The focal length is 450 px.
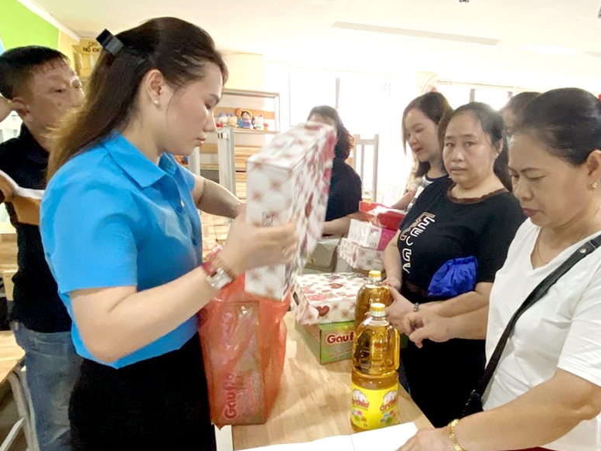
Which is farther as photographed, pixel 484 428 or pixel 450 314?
pixel 450 314

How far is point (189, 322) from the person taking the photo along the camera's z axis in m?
0.94

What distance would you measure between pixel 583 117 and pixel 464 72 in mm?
7904

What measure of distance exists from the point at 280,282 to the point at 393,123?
889 centimetres

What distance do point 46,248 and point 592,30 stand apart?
518 cm

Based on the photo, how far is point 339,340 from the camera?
1.21m

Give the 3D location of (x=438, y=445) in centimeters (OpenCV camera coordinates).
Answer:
(24, 37, 72)

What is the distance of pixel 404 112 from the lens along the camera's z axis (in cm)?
197

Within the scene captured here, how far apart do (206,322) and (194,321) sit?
3cm

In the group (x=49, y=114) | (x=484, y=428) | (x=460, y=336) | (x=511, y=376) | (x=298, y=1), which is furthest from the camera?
(x=298, y=1)

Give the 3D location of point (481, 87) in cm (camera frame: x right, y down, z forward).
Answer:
(387, -291, 918)

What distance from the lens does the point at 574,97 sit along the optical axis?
0.77 meters

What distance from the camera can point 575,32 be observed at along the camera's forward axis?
4344 millimetres

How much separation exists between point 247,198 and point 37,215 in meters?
1.13

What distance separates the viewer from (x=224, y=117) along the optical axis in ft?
19.2

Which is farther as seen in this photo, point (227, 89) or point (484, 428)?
point (227, 89)

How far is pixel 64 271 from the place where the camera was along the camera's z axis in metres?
0.74

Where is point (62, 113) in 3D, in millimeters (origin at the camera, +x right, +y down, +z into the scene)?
(-729, -347, 1611)

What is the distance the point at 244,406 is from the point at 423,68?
7784 mm

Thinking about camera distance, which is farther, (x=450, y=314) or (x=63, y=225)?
(x=450, y=314)

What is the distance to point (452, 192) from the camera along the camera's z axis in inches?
53.4

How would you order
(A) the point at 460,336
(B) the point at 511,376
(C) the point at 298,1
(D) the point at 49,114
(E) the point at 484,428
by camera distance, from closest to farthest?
(E) the point at 484,428 < (B) the point at 511,376 < (A) the point at 460,336 < (D) the point at 49,114 < (C) the point at 298,1

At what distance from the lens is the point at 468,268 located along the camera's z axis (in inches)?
47.5
